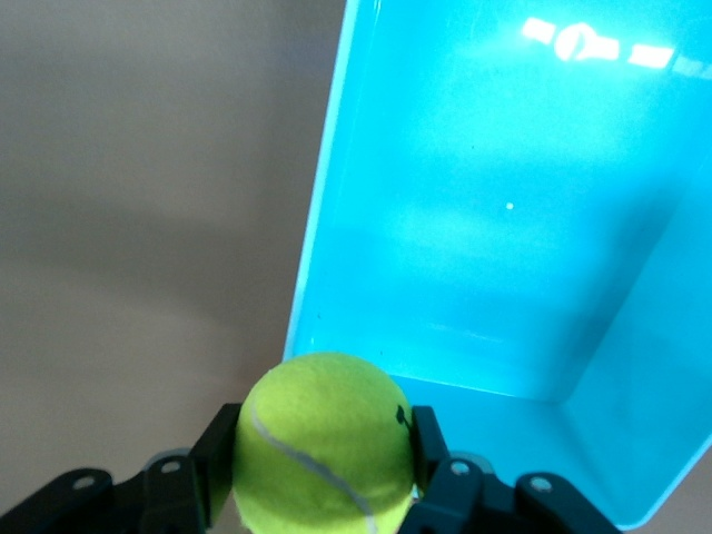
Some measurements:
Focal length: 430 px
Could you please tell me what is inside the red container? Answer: The container is actually blue rather than red, and it looks empty apart from a tiny pale speck and some light reflections.
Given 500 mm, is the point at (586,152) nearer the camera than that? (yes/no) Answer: Yes.
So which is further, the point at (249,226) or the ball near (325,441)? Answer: The point at (249,226).
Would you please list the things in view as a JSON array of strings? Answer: ["tennis ball", "blue container", "black gripper", "greyish-brown surface"]
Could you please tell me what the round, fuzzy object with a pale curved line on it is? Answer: It is a tennis ball.
